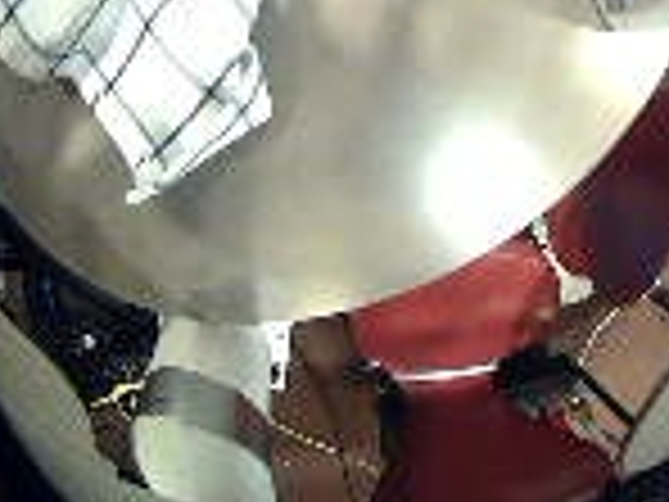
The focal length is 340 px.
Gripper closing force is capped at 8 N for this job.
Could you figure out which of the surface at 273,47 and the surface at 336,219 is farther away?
The surface at 336,219.
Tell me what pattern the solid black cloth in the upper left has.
The cloth in the upper left isn't solid black; it is white with a grid of dark lines.
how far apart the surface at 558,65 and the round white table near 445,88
Roughly 9 cm.
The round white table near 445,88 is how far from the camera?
Roughly 21 cm.
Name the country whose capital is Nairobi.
Nairobi is the capital of Kenya.
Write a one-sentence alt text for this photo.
A blurry view of a large, rounded, pale surface with a checked cloth on it, with red and brown areas beyond its edge.
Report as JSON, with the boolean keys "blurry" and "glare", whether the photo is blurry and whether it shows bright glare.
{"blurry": true, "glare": true}
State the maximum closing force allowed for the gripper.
8 N
